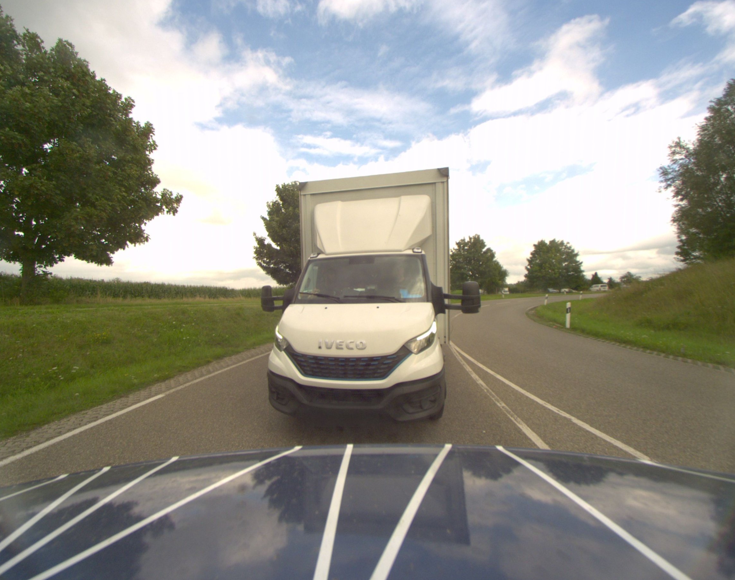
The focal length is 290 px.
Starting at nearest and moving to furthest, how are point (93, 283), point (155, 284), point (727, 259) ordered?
point (727, 259) < point (93, 283) < point (155, 284)

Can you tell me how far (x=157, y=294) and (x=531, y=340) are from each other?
29.6 meters

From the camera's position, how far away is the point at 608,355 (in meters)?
8.05

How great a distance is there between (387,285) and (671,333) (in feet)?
42.0

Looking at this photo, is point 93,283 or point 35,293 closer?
point 35,293

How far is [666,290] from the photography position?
15330 mm

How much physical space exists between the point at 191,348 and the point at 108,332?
1.99 meters

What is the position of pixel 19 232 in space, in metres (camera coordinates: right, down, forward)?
(-12.53, -2.09, 9.78)

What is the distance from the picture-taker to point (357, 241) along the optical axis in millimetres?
4284

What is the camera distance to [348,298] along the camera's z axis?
4650 mm

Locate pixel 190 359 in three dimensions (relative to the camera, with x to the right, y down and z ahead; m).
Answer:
(-4.60, 1.81, 7.22)

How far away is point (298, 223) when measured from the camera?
514 centimetres

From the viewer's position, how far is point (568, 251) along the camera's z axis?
2351 inches

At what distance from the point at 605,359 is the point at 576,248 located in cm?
6387

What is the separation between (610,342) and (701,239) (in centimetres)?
1635

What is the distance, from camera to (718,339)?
10047mm

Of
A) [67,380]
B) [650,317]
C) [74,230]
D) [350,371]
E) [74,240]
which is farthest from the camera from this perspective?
[650,317]

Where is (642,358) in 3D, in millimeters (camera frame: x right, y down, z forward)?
(7071, 1775, 7927)

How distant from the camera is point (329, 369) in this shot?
2.72m

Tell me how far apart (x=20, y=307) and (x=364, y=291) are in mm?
14410

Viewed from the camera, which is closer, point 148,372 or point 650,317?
point 148,372

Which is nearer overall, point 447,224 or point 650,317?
point 447,224

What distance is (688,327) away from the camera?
36.8ft
